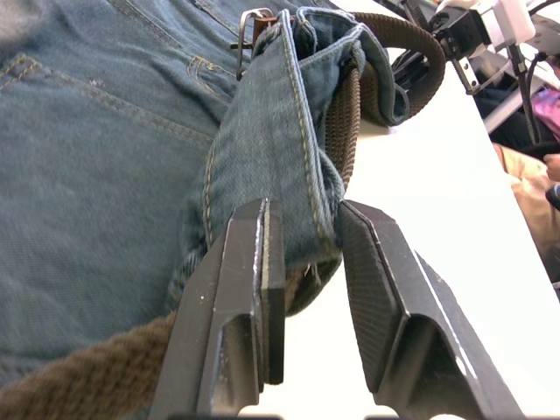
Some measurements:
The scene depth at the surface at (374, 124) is 32.2 cm.
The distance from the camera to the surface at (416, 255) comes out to 6.8 cm.
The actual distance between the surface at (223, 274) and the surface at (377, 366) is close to 3.5 cm.
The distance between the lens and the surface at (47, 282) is 12.1 cm.
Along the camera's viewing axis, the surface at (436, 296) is 6.1 cm out.
